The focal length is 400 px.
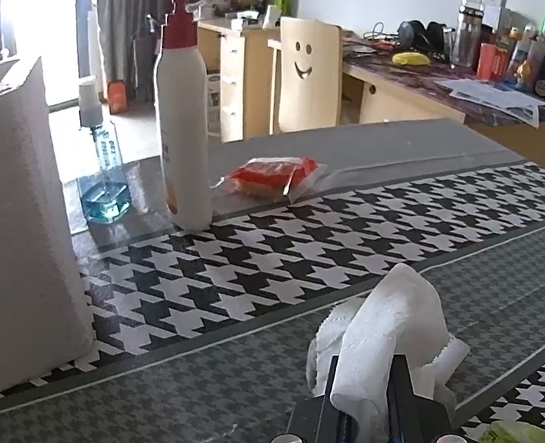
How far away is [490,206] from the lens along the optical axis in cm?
37.4

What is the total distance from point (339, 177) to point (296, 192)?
7.5cm

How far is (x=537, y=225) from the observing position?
34.5 centimetres

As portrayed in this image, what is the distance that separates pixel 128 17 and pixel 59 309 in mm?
3561

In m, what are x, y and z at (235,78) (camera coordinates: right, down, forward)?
(-0.201, -0.686, 1.849)

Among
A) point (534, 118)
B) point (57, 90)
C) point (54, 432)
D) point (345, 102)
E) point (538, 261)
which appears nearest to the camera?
point (54, 432)

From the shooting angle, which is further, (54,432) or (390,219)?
(390,219)

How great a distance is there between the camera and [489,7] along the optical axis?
1.05 metres

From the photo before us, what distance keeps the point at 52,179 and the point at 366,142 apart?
378mm

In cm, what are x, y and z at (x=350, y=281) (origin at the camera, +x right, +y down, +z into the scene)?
(5.5, 4.3, 27.7)

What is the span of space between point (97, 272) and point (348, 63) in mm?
894

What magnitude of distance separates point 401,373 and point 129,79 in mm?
3579

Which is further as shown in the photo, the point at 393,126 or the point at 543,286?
the point at 393,126

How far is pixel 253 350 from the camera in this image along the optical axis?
0.748ft

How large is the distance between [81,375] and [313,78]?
1074mm

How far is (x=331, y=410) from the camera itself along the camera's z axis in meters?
0.09

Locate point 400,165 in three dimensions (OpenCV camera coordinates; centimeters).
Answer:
(14.6, -6.7, 44.6)

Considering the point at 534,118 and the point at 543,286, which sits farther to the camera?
the point at 534,118

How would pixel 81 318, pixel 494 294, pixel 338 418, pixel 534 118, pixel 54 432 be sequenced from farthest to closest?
pixel 534 118 → pixel 494 294 → pixel 81 318 → pixel 54 432 → pixel 338 418

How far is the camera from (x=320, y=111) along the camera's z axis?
114.6cm

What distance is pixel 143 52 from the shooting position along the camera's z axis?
2.85 metres

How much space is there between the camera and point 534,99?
0.88m

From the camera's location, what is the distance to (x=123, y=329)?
0.24 m
